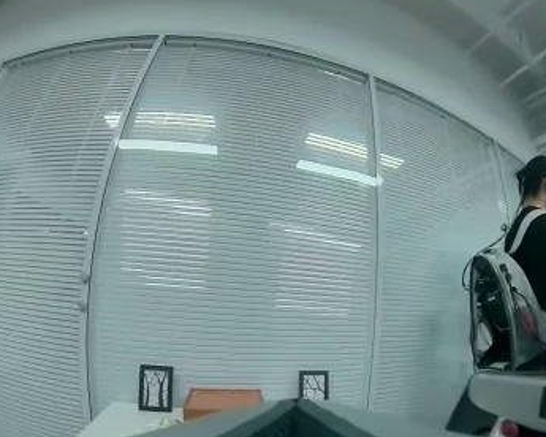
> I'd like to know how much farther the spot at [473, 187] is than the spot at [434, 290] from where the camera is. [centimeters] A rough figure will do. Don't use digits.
Twenty-seven centimetres
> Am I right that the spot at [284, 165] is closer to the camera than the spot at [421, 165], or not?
Yes
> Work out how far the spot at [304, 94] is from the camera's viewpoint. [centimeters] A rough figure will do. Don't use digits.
One hundred twelve centimetres
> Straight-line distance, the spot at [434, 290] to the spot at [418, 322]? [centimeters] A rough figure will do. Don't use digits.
Eighteen centimetres
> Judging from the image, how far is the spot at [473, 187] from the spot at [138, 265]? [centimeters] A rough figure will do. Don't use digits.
One hundred seventy-four centimetres
